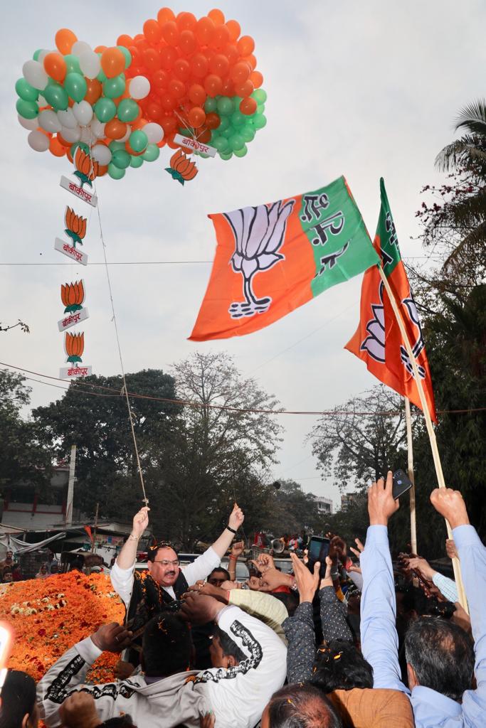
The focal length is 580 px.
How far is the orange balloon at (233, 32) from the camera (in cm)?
809.4
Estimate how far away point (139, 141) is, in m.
8.102
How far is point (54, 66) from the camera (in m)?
7.246
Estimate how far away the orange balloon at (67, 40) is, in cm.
752.7
